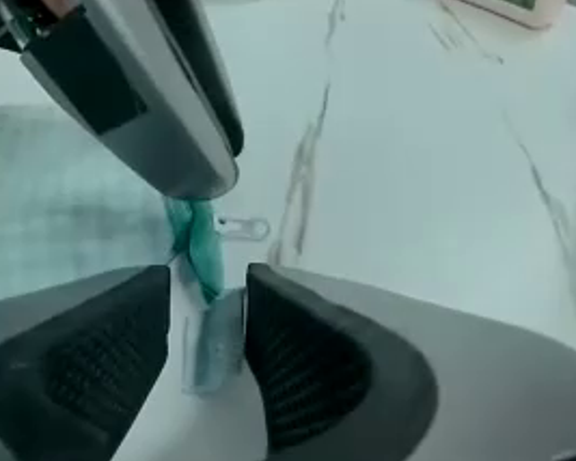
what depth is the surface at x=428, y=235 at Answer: Measured from the camera, the surface at x=428, y=235 is 14 cm away.
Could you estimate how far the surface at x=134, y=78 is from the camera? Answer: Seen from the camera, the surface at x=134, y=78 lies at a depth of 8 cm.
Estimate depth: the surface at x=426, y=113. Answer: The surface at x=426, y=113 has a depth from the camera of 18 cm.
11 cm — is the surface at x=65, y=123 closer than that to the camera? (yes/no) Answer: No.
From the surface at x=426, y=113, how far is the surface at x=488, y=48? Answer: The actual distance between the surface at x=426, y=113 and the surface at x=488, y=48 is close to 11 cm.
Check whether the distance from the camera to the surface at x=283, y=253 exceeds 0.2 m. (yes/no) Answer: No.
